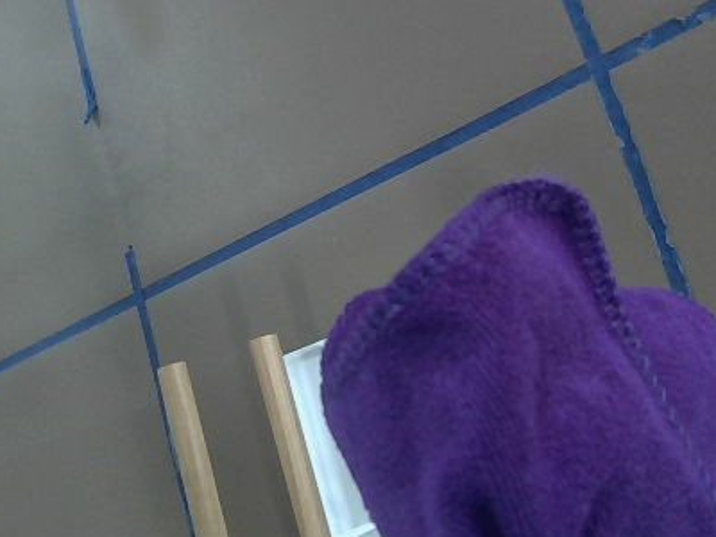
[request] How far do you reckon the surface at (x=566, y=65) is from the surface at (x=178, y=512)?
[reply] roughly 0.441 m
[request] The surface at (x=579, y=187) is how far from the surface at (x=396, y=210)?
[reply] roughly 0.124 m
[request] farther from camera: the surface at (x=178, y=512) or the surface at (x=593, y=22)?
[reply] the surface at (x=178, y=512)
[request] Say the depth of the surface at (x=566, y=65).
[reply] roughly 0.457 m
[request] For this image, is the camera closer to the surface at (x=579, y=187) or not, when compared with the surface at (x=396, y=210)? Reply YES or NO.
[reply] YES
[request] For this photo, is the surface at (x=258, y=212) or the surface at (x=13, y=133) closer to the camera?
[reply] the surface at (x=258, y=212)
